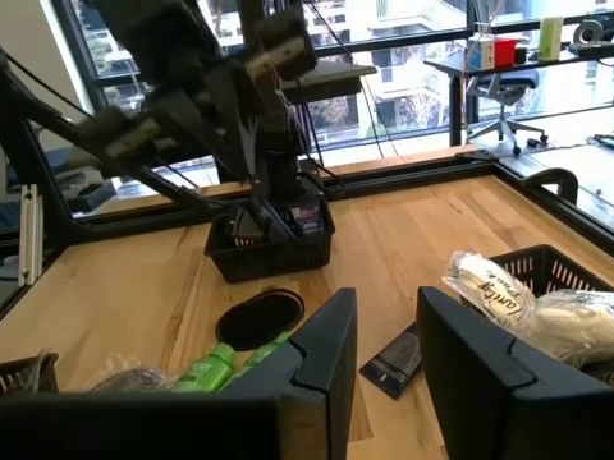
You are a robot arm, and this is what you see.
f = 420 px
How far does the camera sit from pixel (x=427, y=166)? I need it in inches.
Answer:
29.3 inches
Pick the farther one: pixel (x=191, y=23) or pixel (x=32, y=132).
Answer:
Pixel (x=32, y=132)
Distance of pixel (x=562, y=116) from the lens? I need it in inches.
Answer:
130.4 inches
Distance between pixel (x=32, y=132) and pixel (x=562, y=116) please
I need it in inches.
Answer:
149.7 inches
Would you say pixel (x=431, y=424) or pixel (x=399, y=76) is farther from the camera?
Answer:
Pixel (x=399, y=76)
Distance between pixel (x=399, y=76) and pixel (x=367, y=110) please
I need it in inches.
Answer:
15.2 inches
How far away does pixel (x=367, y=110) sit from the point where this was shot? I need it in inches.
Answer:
138.2 inches
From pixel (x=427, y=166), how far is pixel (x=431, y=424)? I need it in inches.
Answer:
20.9 inches
